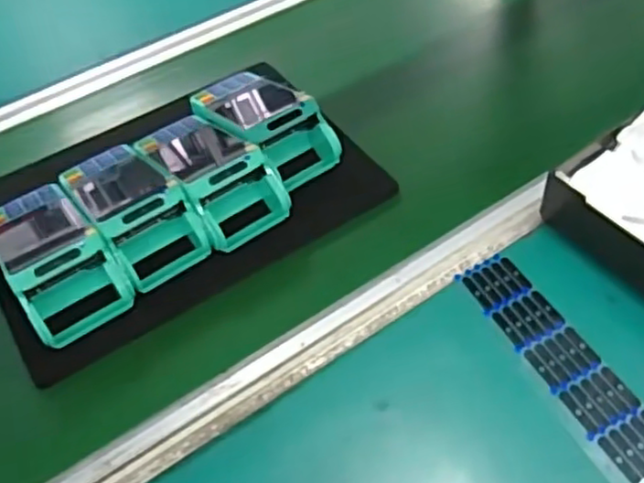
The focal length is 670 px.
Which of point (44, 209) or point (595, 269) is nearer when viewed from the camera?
point (595, 269)

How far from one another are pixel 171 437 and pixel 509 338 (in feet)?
0.87

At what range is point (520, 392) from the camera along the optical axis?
495mm

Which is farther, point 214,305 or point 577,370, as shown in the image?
point 214,305

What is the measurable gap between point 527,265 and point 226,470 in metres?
0.29

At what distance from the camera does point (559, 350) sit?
0.51 meters

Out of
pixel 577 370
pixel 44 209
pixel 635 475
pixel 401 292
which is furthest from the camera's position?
pixel 44 209

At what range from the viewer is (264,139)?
610mm

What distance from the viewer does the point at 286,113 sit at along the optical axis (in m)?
0.62

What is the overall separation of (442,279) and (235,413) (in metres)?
0.20

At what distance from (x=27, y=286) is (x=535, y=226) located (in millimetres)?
418

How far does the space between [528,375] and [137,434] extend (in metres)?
0.29

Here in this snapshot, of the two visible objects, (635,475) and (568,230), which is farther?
(568,230)

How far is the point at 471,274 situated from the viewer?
1.835 ft

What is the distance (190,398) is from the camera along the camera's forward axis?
520mm

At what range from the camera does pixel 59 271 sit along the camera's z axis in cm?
52.3

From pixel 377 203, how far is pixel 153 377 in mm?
251

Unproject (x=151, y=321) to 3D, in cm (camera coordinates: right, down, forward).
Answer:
(-14.2, 6.7, 56.2)

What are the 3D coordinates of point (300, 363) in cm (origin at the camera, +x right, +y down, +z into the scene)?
(-1.7, 9.4, 52.0)

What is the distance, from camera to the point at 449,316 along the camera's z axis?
53.7 centimetres

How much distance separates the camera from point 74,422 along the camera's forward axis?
20.87 inches

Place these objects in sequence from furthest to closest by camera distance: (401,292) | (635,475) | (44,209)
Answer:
(44,209)
(401,292)
(635,475)

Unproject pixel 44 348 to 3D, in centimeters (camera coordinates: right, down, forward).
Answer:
(-21.4, 8.2, 52.2)
